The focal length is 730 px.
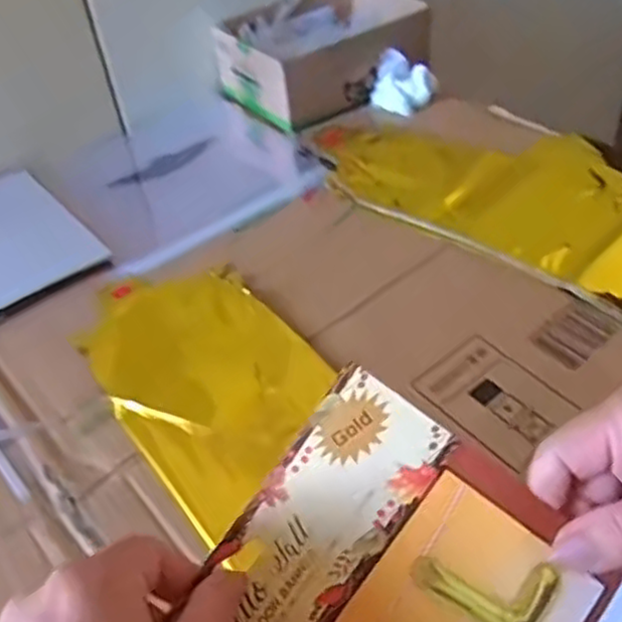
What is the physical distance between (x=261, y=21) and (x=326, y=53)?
0.093 metres

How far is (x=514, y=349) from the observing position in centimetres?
48.8

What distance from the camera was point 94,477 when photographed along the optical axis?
441 mm

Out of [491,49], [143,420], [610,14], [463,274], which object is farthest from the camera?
[491,49]

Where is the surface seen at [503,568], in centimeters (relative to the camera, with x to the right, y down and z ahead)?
(7.3, 9.8, 27.2)

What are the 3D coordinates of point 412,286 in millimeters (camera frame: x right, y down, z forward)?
(74, -18, 531)

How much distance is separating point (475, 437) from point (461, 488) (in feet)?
0.557

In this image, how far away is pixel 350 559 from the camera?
287 mm

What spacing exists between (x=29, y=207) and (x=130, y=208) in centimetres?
14.4

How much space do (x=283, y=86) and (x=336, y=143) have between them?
0.232 ft

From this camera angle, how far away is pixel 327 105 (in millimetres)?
717

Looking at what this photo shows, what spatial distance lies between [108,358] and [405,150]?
32.1 cm

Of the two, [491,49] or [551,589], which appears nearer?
[551,589]

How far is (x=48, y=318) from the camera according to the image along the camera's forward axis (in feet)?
1.794

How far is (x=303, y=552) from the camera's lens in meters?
0.293

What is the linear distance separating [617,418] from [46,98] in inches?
25.51

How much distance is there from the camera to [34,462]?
1.491 ft

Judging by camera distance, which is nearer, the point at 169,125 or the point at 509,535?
the point at 509,535

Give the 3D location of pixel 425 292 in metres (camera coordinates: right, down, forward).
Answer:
(0.083, -0.014, 0.526)

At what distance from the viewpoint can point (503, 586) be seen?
0.893 ft

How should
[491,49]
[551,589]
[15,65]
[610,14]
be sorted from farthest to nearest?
[491,49] > [610,14] > [15,65] > [551,589]

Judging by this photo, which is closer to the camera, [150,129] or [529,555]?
[529,555]

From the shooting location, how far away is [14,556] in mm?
408
